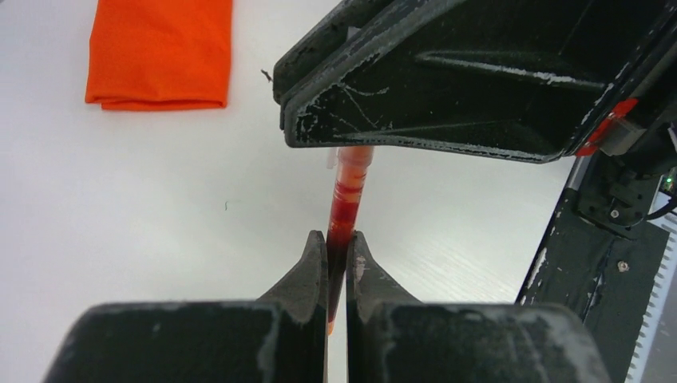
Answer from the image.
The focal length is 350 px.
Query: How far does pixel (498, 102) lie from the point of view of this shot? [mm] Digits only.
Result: 100
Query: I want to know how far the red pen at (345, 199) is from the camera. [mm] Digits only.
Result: 120
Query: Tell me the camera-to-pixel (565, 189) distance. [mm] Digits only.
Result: 380
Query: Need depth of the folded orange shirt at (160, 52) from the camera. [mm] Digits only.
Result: 392
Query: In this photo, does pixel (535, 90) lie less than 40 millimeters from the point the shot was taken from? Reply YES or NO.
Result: NO.
